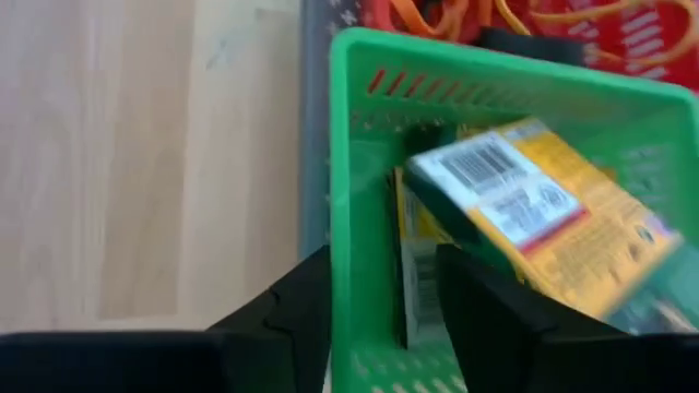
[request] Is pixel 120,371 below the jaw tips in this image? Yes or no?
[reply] Yes.
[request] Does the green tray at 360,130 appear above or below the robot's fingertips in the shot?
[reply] Above.
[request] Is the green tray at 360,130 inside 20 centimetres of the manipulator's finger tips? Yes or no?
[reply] Yes.
